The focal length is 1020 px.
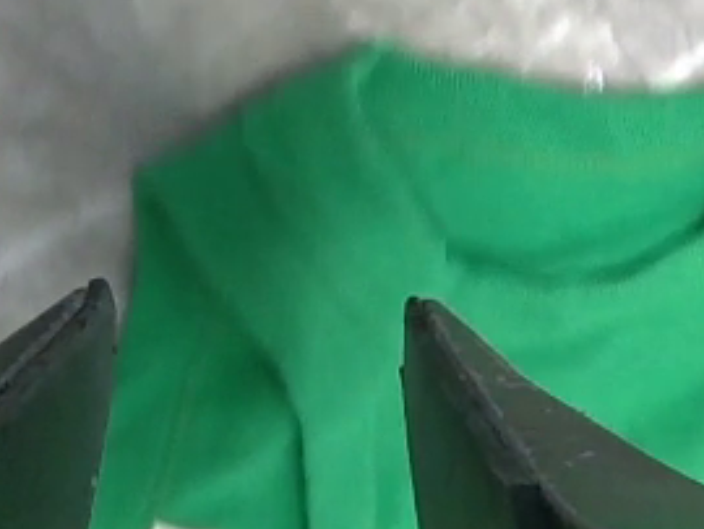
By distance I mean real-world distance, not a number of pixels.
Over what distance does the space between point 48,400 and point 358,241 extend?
5.18 inches

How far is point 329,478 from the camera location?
265mm

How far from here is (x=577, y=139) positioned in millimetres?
257

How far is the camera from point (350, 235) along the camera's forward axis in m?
0.236

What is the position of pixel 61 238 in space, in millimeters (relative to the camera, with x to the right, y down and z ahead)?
(-60, -5, 209)

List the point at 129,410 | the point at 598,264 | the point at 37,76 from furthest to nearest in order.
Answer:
the point at 598,264 > the point at 129,410 > the point at 37,76

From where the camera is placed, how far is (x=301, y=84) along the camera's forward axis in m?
0.216

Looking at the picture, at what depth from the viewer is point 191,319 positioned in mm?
230

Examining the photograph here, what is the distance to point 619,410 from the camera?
315 millimetres

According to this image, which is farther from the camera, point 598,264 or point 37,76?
point 598,264

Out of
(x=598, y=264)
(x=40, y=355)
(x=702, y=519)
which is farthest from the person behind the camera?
(x=598, y=264)

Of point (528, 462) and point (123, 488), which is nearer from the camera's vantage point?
point (528, 462)

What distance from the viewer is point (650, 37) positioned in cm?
25.8

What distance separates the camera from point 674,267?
291 millimetres

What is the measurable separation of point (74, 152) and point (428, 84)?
0.081 meters

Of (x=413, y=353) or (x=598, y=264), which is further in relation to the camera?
(x=598, y=264)

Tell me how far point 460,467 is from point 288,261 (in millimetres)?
133

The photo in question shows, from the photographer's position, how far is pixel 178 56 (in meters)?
0.202

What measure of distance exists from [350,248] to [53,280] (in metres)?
0.067

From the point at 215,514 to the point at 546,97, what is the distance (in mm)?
130

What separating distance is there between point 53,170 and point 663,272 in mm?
172

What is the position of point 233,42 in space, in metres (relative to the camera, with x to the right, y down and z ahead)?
(-0.024, -0.045, 0.206)

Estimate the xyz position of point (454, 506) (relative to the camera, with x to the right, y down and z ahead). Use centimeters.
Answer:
(1.0, 2.5, 10.7)
